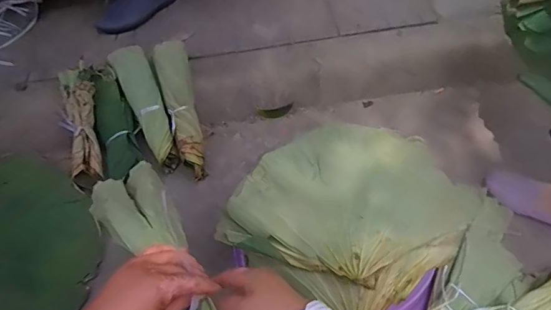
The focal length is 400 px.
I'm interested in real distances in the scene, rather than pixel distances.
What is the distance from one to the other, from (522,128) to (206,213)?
32.97 inches

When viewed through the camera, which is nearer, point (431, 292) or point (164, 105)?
point (431, 292)

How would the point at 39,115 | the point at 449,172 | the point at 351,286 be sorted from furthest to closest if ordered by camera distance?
the point at 39,115
the point at 449,172
the point at 351,286

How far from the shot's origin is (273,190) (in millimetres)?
788

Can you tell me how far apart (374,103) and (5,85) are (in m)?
1.109

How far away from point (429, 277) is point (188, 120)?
28.13 inches

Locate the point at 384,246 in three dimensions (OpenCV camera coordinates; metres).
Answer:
(0.186, 0.157, 0.691)

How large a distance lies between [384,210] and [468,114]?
57.8 cm

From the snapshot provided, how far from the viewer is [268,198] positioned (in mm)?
781

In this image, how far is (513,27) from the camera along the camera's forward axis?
0.932 m

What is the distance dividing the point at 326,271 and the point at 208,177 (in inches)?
18.71

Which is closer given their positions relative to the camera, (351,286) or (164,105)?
(351,286)

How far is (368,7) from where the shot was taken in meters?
1.255

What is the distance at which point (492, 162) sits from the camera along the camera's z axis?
1.031m

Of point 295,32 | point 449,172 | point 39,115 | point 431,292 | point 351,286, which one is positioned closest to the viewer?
point 351,286

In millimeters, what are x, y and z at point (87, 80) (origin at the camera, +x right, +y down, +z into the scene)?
(-499, -198, 1073)

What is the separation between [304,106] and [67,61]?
740mm

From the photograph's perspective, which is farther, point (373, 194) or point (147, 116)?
point (147, 116)

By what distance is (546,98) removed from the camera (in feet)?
3.883

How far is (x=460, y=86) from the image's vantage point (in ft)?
3.953

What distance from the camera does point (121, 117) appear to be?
3.606 ft

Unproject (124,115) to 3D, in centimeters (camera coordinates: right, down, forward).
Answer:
(-40.9, -10.7, 109.3)

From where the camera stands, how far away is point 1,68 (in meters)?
1.271
